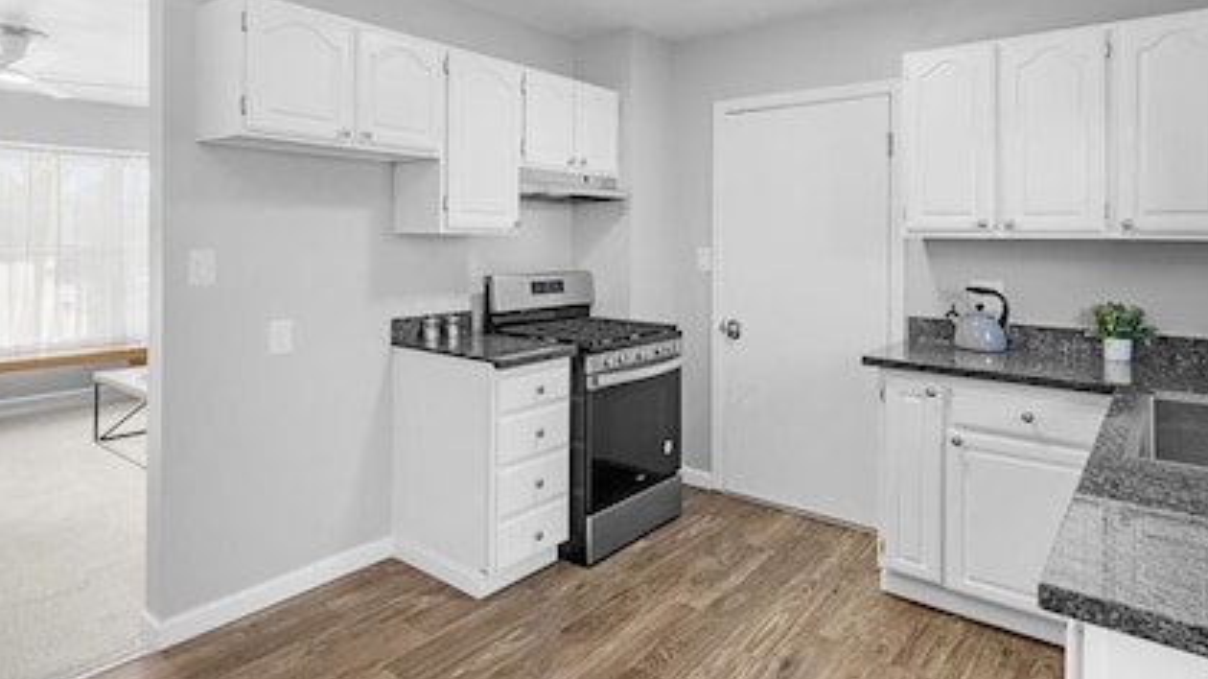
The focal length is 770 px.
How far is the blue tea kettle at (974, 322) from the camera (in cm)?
306.4
